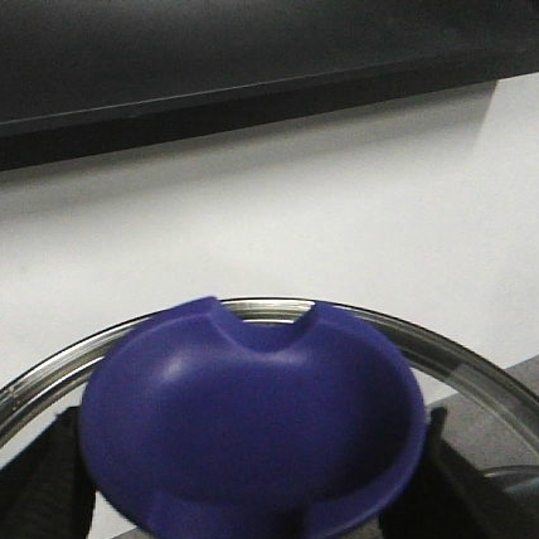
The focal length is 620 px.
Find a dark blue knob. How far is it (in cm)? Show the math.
Location: (244, 440)
Edge pixels: (80, 422), (423, 434)
Size in the image = √((423 - 80)² + (434 - 422)²) = 343 px
Actual size ≈ 5.3 cm
Distance = focal length · actual size / size in the image = 620 · 5.3 / 343 = 9.6 cm
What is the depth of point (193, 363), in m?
0.112
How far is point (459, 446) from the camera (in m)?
0.448
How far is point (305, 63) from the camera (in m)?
0.326
